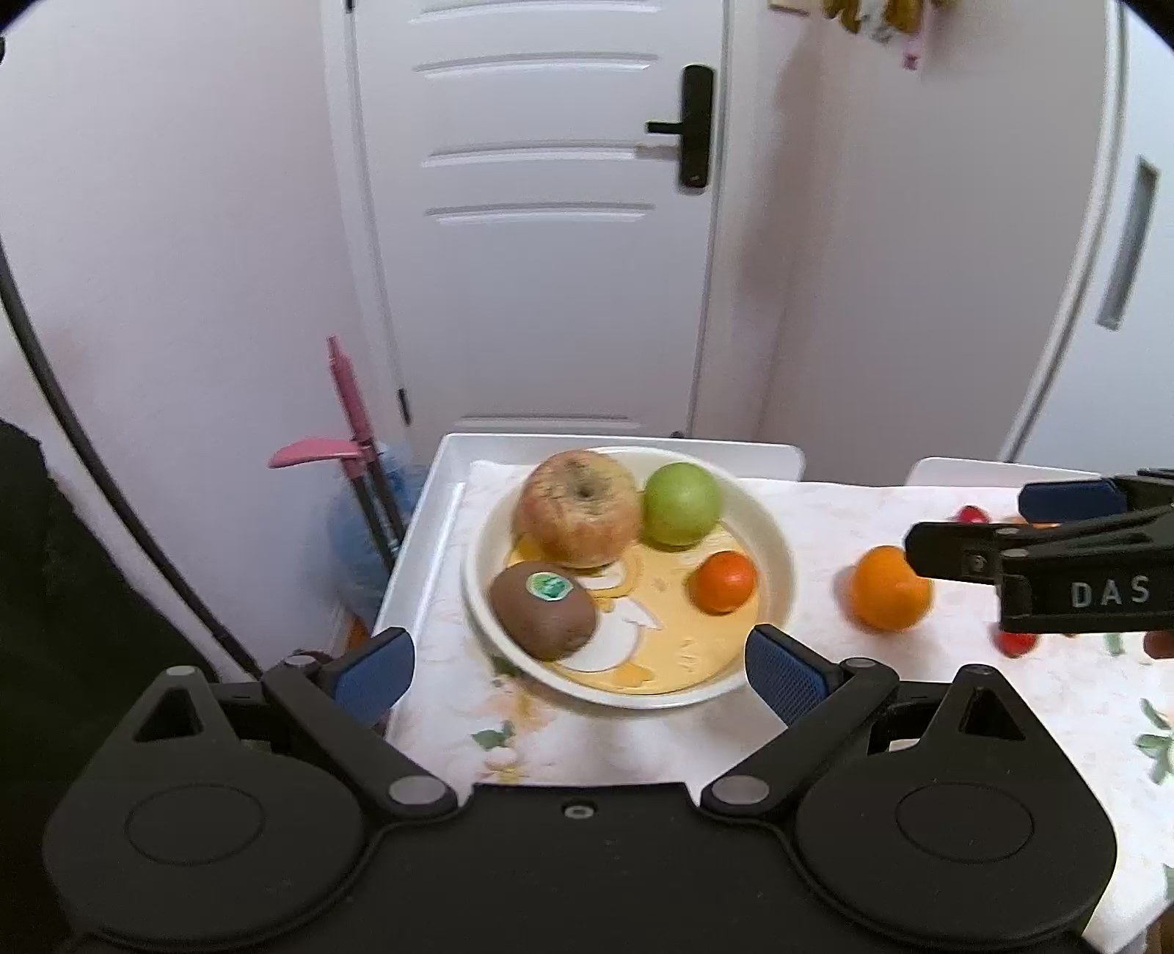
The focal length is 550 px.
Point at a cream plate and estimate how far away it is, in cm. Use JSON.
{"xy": [743, 514], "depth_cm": 35.6}
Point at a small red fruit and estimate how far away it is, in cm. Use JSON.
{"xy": [1021, 647], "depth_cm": 27.3}
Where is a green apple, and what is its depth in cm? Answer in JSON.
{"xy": [682, 498], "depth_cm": 32.8}
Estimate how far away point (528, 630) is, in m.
0.273
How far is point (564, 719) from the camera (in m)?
0.272
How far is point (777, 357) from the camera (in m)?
1.230
